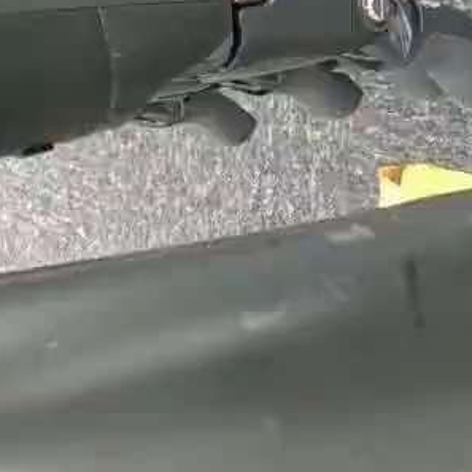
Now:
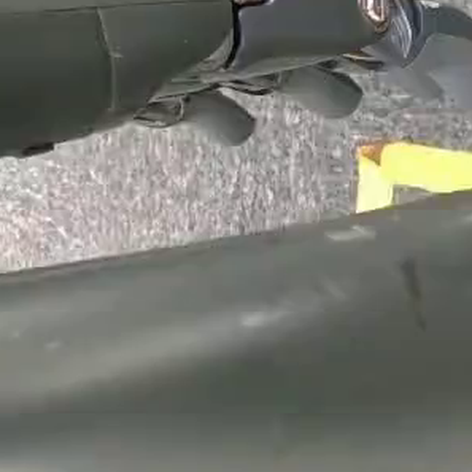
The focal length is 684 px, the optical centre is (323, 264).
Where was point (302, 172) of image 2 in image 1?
[322, 187]
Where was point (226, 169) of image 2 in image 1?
[246, 180]
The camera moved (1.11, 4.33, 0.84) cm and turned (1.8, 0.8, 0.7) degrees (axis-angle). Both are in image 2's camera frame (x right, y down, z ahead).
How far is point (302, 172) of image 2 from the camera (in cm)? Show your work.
Same point in image 1: (322, 187)
Lens distortion: small
Without the rotation = (322, 187) rotated by (-1.8, -0.8, -0.7) degrees = (312, 209)
Parallax in y = 209 − 172 = 37 px
Pixels from centre = 209 − 264 = -55 px
Depth = (focal length × move down − pixels from centre × move ahead) ÷ parallax = (684 × 4.33 − (-55) × 0.84) ÷ 37 = (2961.72 − (-46.2)) ÷ 37 = 3007.92 ÷ 37 = 81.3 cm
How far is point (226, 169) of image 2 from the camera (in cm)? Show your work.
Same point in image 1: (246, 180)
Lens distortion: small
Without the rotation = (246, 180) rotated by (-1.8, -0.8, -0.7) degrees = (236, 203)
Parallax in y = 203 − 169 = 34 px
Pixels from centre = 203 − 264 = -61 px
Depth = (focal length × move down − pixels from centre × move ahead) ÷ parallax = (684 × 4.33 − (-61) × 0.84) ÷ 34 = (2961.72 − (-51.24)) ÷ 34 = 3012.96 ÷ 34 = 88.6 cm
